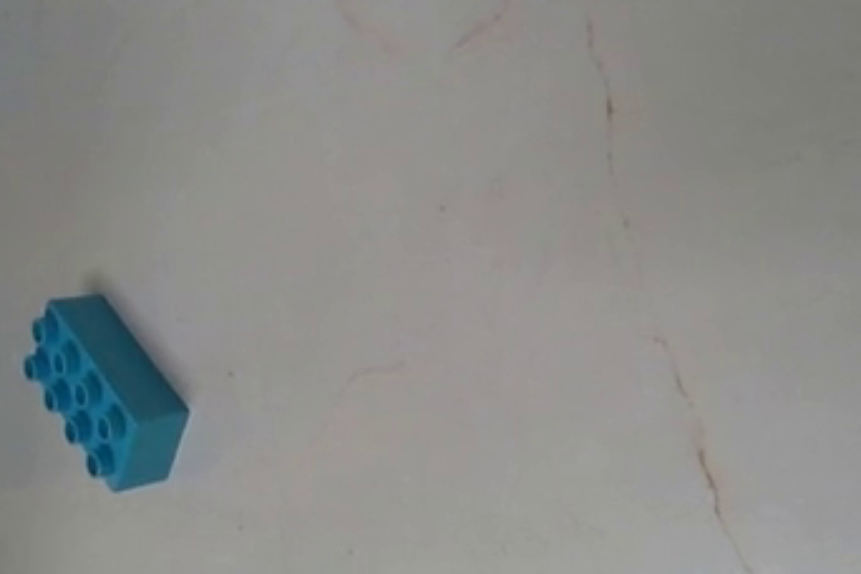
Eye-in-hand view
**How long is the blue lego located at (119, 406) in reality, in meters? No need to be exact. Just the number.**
0.07

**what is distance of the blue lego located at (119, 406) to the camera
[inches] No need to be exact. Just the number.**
12

